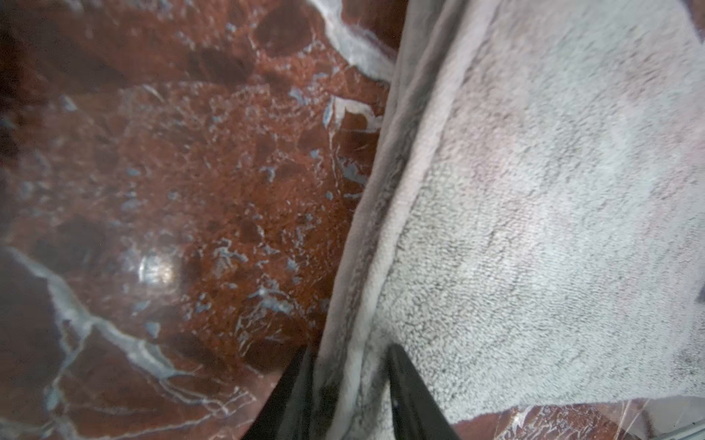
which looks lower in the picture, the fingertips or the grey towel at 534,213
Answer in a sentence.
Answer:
The fingertips are lower in the picture.
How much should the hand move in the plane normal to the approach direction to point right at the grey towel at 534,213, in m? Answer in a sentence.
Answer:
It's 0.073 meters right and 0.046 meters up in the gripper's frame.
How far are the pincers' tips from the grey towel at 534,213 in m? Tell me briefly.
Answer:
My estimate: 0.090 meters.
